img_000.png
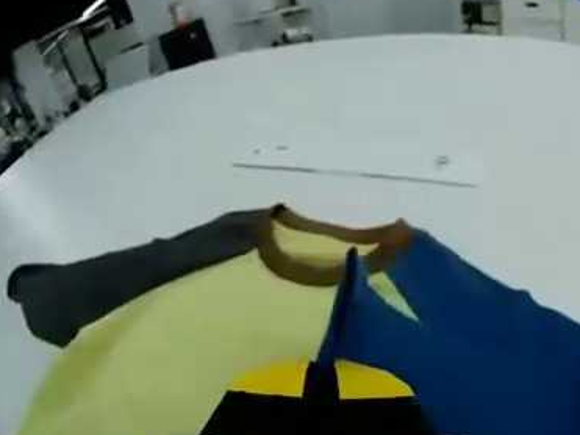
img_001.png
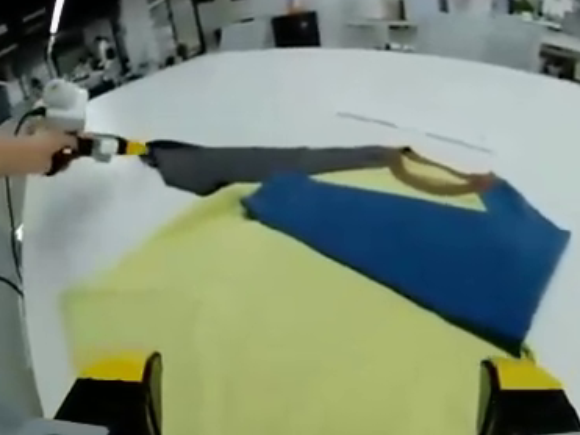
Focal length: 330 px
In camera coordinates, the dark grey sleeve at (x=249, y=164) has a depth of 449 millimeters.
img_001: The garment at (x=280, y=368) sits 203 millimeters from the camera.
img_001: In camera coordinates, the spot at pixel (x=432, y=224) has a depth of 285 millimeters.
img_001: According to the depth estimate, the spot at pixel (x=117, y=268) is 317 millimeters from the camera.
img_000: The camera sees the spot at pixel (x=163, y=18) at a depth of 2649 millimeters.
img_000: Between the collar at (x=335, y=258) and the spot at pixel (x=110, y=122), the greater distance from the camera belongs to the spot at pixel (x=110, y=122).
